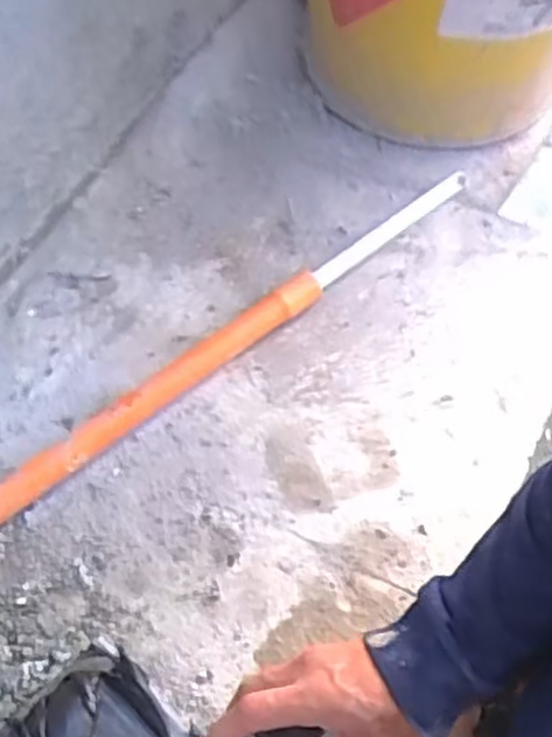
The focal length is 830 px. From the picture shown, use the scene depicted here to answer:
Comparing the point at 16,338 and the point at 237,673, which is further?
the point at 16,338

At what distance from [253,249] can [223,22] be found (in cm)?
26.5

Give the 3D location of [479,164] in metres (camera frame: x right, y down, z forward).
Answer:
(0.192, -0.192, 0.832)

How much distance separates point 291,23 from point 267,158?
9.18 inches

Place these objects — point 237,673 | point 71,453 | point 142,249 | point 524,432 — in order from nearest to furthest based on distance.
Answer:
1. point 237,673
2. point 71,453
3. point 524,432
4. point 142,249

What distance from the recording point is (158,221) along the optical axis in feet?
2.552

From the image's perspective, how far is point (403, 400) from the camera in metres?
0.688

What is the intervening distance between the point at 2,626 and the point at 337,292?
1.291 ft

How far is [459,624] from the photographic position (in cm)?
43.6

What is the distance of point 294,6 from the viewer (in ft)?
3.184

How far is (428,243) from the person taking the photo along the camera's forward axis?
2.562ft

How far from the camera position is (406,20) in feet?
2.736

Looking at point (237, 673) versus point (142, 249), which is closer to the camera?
point (237, 673)

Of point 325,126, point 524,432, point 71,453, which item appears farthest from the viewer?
point 325,126

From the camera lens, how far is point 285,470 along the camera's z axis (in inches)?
25.15

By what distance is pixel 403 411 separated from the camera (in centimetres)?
68.2

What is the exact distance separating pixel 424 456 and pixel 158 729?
29.4 cm

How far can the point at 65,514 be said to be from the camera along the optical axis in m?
0.604

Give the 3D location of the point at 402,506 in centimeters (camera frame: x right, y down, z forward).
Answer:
(9.5, 10.5, 62.8)

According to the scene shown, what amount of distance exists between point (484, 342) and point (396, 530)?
0.654 ft

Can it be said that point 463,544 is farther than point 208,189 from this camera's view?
No

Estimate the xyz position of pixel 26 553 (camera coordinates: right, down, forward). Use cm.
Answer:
(-18.0, 13.3, 58.1)

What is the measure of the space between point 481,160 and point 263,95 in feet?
0.733
